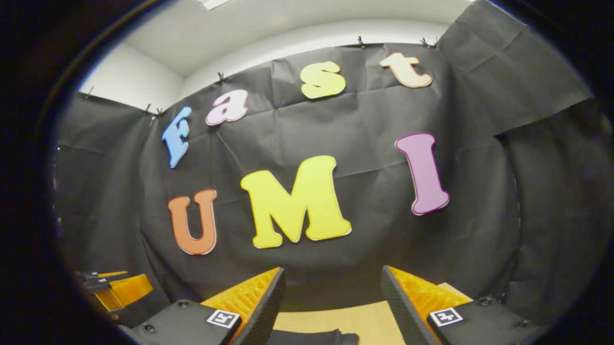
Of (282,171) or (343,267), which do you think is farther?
(282,171)

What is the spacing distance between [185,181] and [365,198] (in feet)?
2.555

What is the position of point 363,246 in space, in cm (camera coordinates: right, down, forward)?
(17.4, 26.3, 53.7)

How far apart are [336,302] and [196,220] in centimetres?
67.4

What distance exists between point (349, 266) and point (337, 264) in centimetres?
4.1

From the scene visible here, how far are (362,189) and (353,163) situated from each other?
0.347ft

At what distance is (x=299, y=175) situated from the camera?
0.651 m

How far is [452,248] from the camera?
50.5 cm

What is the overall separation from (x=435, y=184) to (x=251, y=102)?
2.833 feet

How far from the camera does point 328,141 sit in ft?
2.219

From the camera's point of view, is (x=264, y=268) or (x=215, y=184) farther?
(x=215, y=184)

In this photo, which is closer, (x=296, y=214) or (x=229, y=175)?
(x=296, y=214)

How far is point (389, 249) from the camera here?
0.525 metres

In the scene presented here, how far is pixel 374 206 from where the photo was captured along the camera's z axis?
56.5 cm

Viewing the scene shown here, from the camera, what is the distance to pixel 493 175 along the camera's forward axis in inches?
19.24

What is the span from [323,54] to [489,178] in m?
1.040

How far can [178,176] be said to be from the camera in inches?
30.45

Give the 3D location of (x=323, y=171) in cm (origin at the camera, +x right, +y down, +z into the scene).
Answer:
(5.4, -0.6, 63.8)

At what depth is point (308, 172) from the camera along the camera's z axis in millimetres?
647

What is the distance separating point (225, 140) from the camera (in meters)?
0.766

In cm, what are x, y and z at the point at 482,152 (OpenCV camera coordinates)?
(69.9, -12.2, 52.3)
